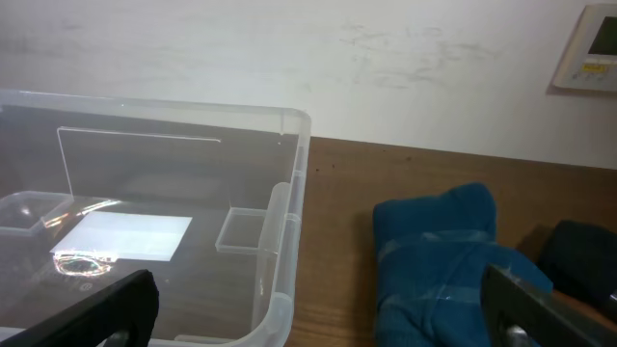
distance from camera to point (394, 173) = 522 mm
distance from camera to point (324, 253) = 348 mm
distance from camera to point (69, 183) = 391 mm
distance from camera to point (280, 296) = 138 mm
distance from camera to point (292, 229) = 174 mm
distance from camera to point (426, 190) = 479 mm
